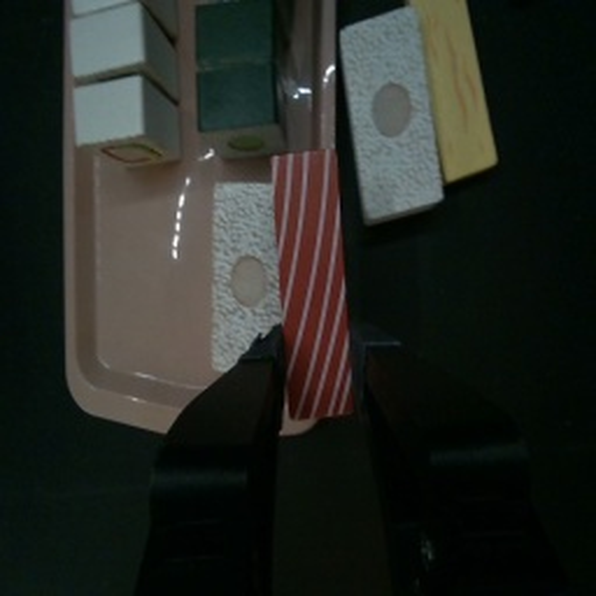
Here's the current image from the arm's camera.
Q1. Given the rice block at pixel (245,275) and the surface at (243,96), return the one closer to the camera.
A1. surface at (243,96)

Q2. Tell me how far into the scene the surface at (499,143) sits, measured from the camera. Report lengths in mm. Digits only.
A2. 196

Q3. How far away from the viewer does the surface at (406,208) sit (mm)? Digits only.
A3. 186

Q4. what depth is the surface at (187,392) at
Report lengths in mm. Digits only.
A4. 209

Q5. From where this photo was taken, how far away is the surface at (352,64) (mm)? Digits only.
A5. 189

